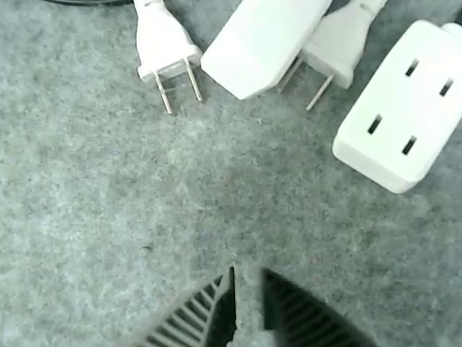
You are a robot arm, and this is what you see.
Query: Of the outlet block at [410, 107] and the loose plug at [162, 41], how many sit further left in the photo than the loose plug at [162, 41]: one or none?
[A] none
[B] one
Result: A
Query: If the gripper were directly over the outlet block at [410, 107] but should be over the loose plug at [162, 41], which way should it shift to correct the error, right or left?
[A] left
[B] right
Result: A
